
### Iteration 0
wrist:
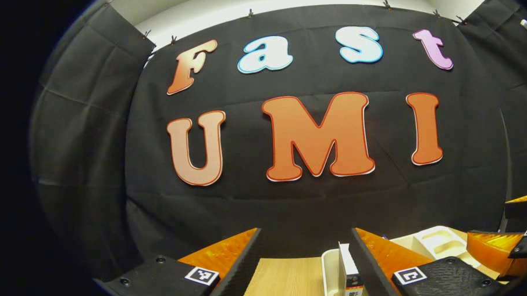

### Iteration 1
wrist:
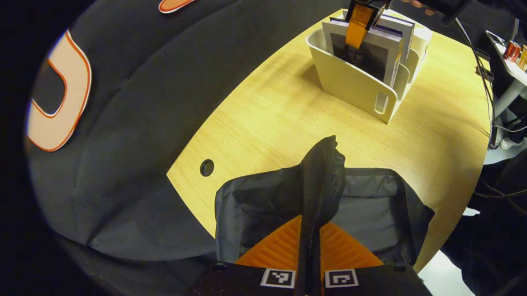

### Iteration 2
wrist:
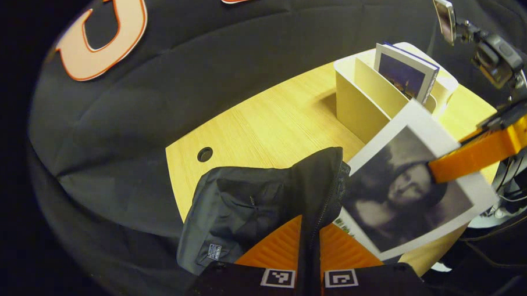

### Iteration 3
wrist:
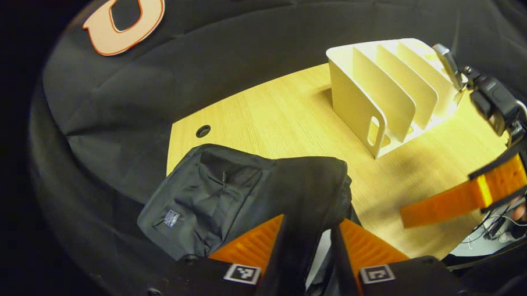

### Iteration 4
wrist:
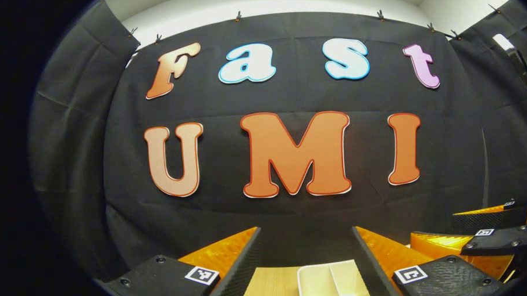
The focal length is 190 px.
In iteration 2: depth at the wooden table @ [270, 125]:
54.8 cm.
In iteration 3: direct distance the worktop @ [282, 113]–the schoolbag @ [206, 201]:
34.4 cm.
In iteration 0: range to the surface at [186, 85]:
77.4 cm.
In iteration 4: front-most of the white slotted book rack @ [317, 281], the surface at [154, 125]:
The white slotted book rack @ [317, 281].
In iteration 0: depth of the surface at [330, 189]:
58.9 cm.
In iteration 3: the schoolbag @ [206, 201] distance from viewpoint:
34.3 cm.
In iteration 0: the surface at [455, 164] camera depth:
43.7 cm.
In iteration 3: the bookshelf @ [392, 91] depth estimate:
29.7 cm.
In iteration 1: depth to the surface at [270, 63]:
59.0 cm.
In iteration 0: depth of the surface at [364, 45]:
55.9 cm.
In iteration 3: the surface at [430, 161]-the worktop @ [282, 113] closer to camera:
The surface at [430, 161].
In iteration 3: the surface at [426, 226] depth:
23.4 cm.
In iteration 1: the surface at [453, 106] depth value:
30.0 cm.
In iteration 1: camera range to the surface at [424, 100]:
34.7 cm.
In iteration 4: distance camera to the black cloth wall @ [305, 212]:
59.1 cm.
